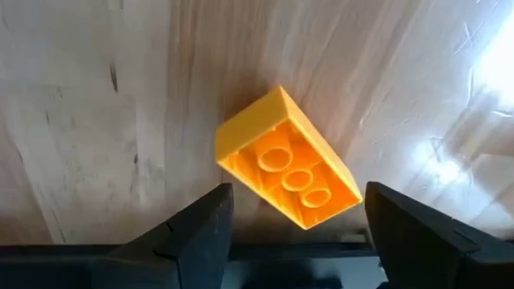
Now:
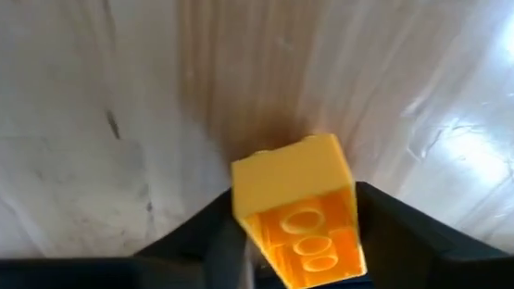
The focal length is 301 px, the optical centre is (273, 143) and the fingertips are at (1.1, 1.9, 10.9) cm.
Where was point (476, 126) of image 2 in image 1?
[400, 104]
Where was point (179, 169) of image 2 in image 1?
[163, 123]
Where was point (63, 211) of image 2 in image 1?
[62, 159]
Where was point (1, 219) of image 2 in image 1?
[10, 164]
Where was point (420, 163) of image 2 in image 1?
[360, 133]
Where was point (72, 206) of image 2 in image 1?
[71, 154]
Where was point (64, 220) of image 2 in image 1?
[62, 168]
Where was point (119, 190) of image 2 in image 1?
[112, 141]
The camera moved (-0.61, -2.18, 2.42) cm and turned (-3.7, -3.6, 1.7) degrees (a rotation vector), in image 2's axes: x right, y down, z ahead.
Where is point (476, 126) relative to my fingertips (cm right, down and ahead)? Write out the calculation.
Same point in image 1: (400, 104)
Lens distortion: small
Corrected for the turn = (400, 104) rotated by (3.7, 3.6, -1.7) degrees = (423, 78)
Shift in x = 423 - 476 = -53 px
Pixels from centre = 423 - 273 = 150 px
Depth = (focal length * move right - pixels from centre * move ahead) / shift = (301 * (-0.61) - 150 * 2.42) / (-53) = (-183.61 - 363) / (-53) = -546.61 / (-53) = 10.3 cm
Right of the camera = (x - centre x) * depth / focal length = (476 - 273) * 10.3 / 301 = 6.9 cm
Down from the camera = (y - centre y) * depth / focal length = (126 - 143) * 10.3 / 301 = -0.6 cm
From the fingertips = (right, down, depth) - fingertips = (6.9, -0.6, 10.3) - (1.1, 1.9, 10.9) = (5.8, -2.5, -0.6) cm
Between the fingers? no
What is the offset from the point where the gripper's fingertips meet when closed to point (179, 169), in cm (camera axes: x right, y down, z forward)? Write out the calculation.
Same point in image 1: (163, 123)
Lens distortion: small
Corrected for the turn = (163, 123) rotated by (3.7, 3.6, -1.7) degrees = (183, 107)
Shift in y = 107 - 169 = -62 px
Pixels from centre = 107 - 143 = -36 px
Depth = (focal length * move down - pixels from centre * move ahead) / shift = (301 * (-2.18) - (-36) * 2.42) / (-62) = (-656.18 - (-87.12)) / (-62) = -569.06 / (-62) = 9.2 cm
Right of the camera = (x - centre x) * depth / focal length = (179 - 273) * 9.2 / 301 = -2.9 cm
Down from the camera = (y - centre y) * depth / focal length = (169 - 143) * 9.2 / 301 = 0.8 cm
From the fingertips = (right, down, depth) - fingertips = (-2.9, 0.8, 9.2) - (1.1, 1.9, 10.9) = (-4.0, -1.1, -1.7) cm
Between the fingers? maybe
